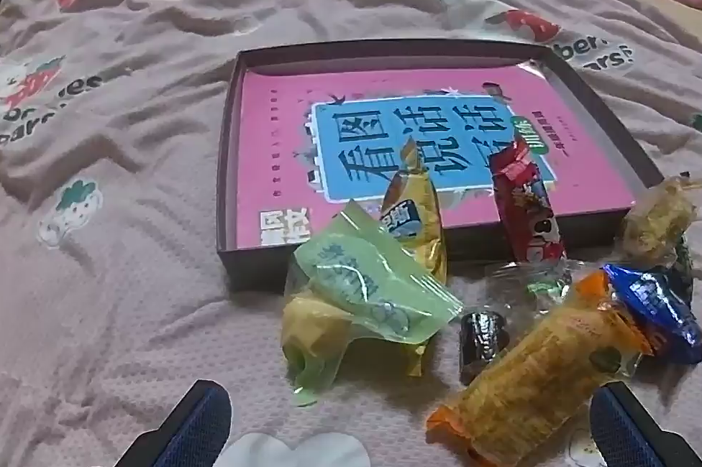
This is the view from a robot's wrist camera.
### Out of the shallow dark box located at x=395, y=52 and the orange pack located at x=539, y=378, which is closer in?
orange pack

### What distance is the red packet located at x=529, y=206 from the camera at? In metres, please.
0.215

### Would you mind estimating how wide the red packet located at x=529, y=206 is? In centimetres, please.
2.7

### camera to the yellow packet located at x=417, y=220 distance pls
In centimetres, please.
21.4

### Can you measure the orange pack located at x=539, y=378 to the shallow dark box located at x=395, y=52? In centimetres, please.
32.4

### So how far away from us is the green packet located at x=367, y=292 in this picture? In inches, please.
7.8

